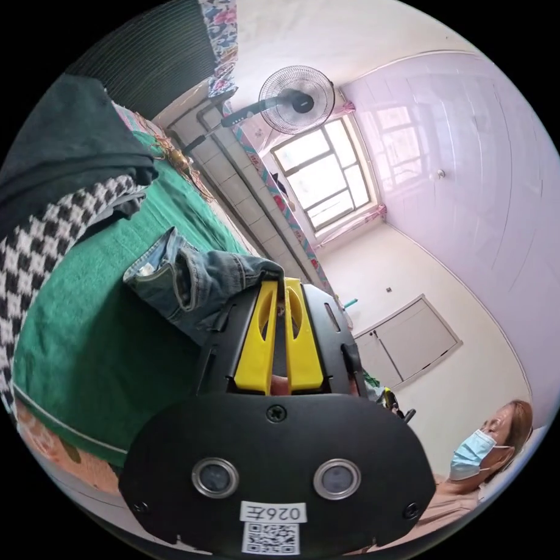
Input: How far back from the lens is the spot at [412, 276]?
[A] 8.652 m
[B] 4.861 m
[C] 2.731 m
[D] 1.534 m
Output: [C] 2.731 m
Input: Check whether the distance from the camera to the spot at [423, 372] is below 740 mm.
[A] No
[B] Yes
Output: [A] No
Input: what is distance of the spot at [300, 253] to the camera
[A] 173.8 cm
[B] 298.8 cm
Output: [A] 173.8 cm
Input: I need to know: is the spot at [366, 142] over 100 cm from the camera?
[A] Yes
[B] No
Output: [A] Yes
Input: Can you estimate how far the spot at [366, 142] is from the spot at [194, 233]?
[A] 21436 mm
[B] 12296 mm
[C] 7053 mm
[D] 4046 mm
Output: [D] 4046 mm
